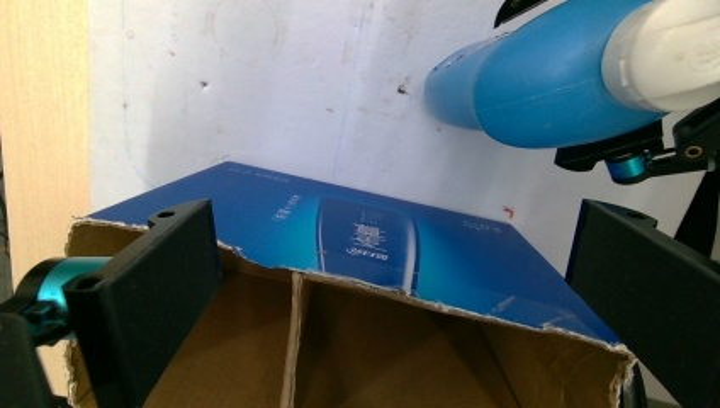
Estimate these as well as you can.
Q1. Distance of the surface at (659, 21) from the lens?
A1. Approx. 9.9 centimeters.

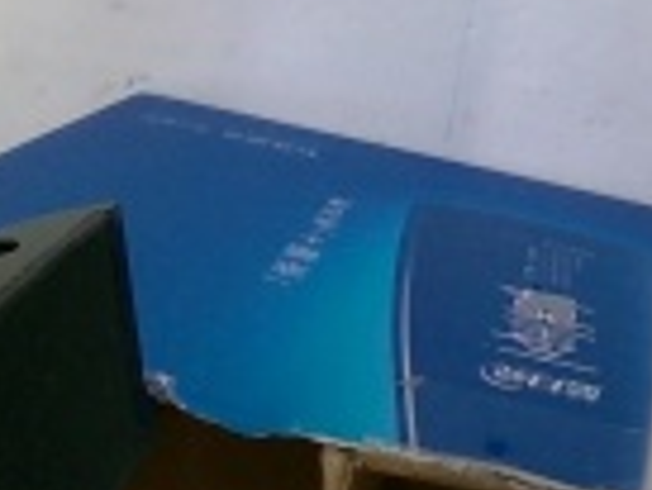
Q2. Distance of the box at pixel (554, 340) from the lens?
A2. Approx. 19.2 centimeters.

